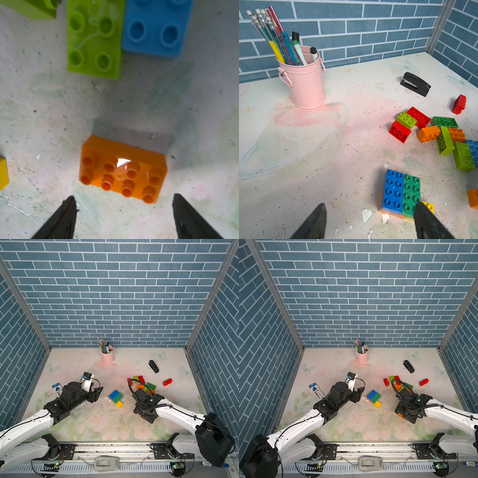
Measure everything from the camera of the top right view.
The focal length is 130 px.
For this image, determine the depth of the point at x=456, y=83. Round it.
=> 0.53 metres.
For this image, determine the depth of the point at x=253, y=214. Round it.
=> 0.23 metres.
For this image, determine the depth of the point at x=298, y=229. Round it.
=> 0.07 metres.
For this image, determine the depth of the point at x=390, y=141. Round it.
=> 0.33 metres.
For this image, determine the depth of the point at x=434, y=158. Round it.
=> 0.31 metres.
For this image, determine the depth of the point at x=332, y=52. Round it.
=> 0.52 metres.
